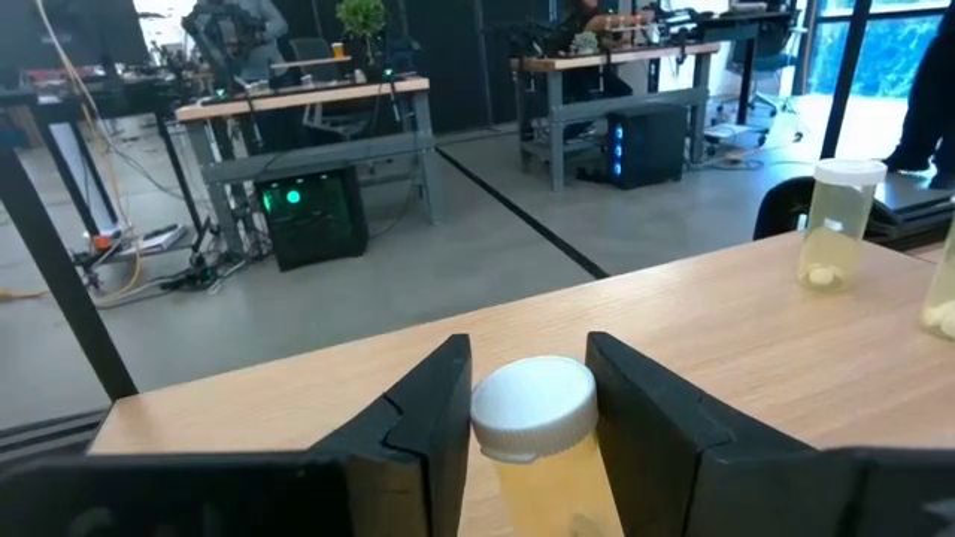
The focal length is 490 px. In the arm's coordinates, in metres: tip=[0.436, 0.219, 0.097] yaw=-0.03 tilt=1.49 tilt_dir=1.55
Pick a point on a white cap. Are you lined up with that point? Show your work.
White cap: pixel (533, 406)
Where the gripper would land if it went straight down: (526, 357)
Gap right in the picture ≈ 0.000 m
Gap up in the picture ≈ -0.019 m
Picture right, in the arm's axes = (cos(yaw), sin(yaw)) = (cos(-0.03), sin(-0.03)) = (1.000, -0.030)
Picture up, in the arm's axes = (-sin(yaw), cos(yaw)) = (0.030, 1.000)
Move = gap right × picture right + gap up × picture up = 0.000 × (1.000, -0.030) + (-0.019) × (0.030, 1.000) = (-0.001, -0.019) m
New position = tip + move = (0.436, 0.219) + (-0.001, -0.019) = (0.435, 0.200) m
Length of the move = √((-0.001)² + (-0.019)²) = 0.019 m
Lined up (within 0.02 m)? 0.019 < 0.02, so yes
